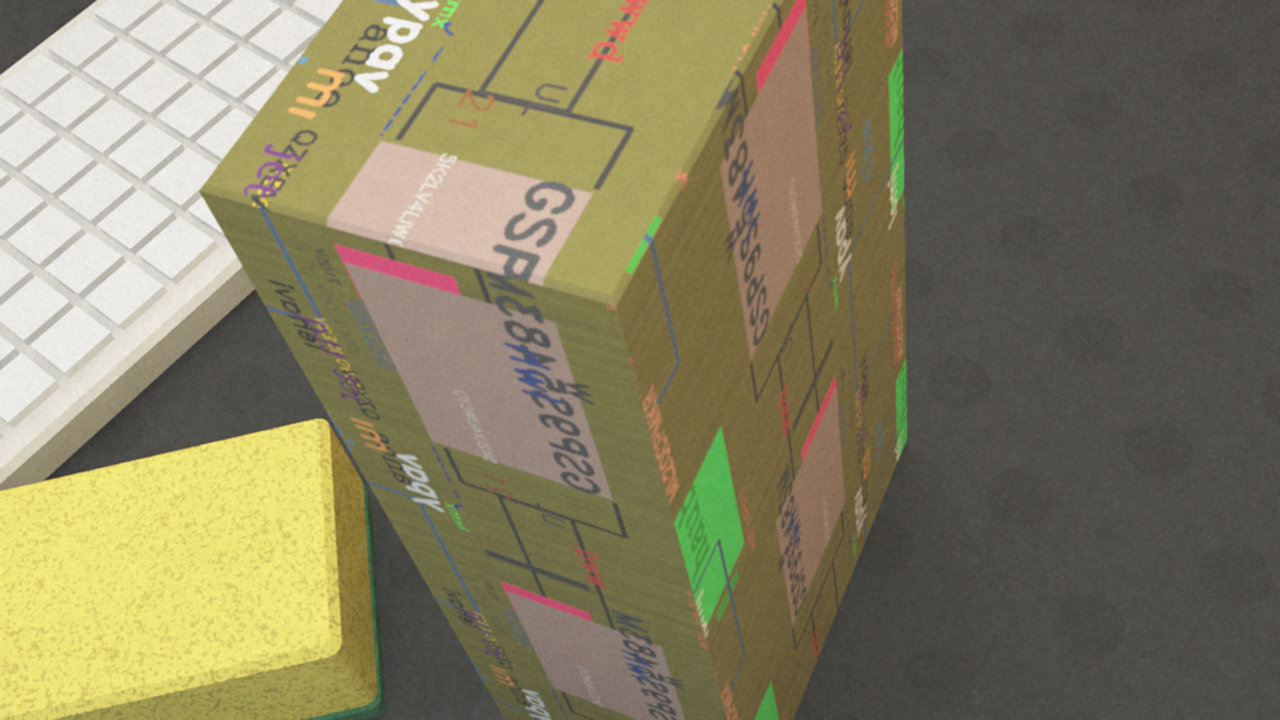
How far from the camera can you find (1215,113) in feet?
1.366

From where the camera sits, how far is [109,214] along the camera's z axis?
1.424 ft

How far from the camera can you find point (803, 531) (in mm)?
295

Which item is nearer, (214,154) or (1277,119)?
(1277,119)

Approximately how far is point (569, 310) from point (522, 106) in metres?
0.032

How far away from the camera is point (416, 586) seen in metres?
0.368

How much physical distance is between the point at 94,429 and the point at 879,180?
23.7 centimetres

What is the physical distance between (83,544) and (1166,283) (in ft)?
0.891

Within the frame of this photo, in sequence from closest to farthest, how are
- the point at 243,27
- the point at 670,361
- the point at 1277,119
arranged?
the point at 670,361
the point at 1277,119
the point at 243,27

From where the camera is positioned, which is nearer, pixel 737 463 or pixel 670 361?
pixel 670 361

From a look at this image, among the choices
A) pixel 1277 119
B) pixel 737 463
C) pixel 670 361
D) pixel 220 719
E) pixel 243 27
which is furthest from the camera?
pixel 243 27

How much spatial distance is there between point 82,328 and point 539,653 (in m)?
0.187

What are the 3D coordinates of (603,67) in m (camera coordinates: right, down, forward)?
(-0.005, -0.038, 0.199)

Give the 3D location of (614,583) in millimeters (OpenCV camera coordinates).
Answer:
(-4, 37, 248)

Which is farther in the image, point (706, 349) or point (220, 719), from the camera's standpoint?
point (220, 719)

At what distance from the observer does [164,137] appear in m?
0.449

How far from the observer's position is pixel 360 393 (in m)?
0.229

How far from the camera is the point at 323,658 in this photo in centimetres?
32.2

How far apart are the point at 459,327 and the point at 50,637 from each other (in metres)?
0.184

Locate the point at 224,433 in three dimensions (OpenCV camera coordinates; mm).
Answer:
(-111, 20, 404)

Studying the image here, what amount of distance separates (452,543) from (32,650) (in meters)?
0.124

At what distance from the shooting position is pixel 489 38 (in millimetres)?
205

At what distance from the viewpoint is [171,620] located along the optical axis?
1.085 feet
